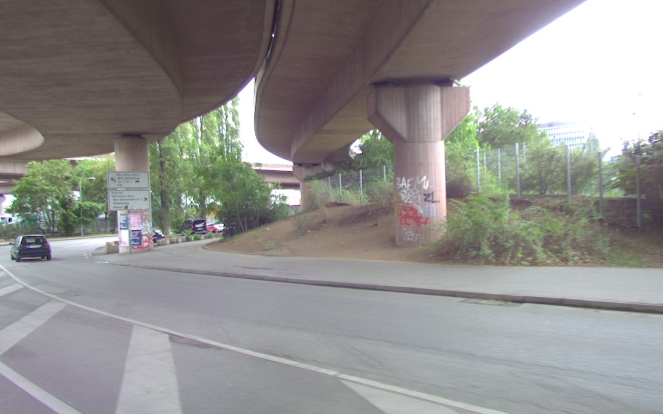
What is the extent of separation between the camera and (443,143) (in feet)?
58.7

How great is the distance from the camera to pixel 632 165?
14883mm

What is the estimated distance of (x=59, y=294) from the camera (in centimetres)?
1111

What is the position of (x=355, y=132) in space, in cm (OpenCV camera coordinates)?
(166, -509, 3268)

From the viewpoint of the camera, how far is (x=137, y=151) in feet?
93.7

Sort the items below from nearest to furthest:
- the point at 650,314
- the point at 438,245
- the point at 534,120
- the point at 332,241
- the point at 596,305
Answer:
1. the point at 650,314
2. the point at 596,305
3. the point at 438,245
4. the point at 332,241
5. the point at 534,120

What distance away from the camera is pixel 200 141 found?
65954 mm

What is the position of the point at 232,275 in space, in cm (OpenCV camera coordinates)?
(-310, 209, 1434)

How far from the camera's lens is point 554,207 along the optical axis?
55.5 feet

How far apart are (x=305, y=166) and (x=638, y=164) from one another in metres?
48.0

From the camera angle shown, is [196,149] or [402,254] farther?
[196,149]

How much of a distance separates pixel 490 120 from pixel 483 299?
196ft

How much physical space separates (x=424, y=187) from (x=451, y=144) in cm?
539

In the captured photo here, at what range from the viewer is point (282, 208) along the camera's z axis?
31.9 metres

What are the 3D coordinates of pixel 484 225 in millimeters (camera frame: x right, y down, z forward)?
(4549, 541, 13802)

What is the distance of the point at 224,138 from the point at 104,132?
50257 mm

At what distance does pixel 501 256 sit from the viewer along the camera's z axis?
1379 centimetres

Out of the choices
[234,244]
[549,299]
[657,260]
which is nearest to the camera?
[549,299]

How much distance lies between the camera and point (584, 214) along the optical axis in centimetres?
1523

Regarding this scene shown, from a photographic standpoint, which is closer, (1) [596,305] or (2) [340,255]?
(1) [596,305]

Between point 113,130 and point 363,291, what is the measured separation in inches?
898

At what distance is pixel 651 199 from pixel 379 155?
31503 millimetres

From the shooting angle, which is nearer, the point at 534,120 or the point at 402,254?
the point at 402,254
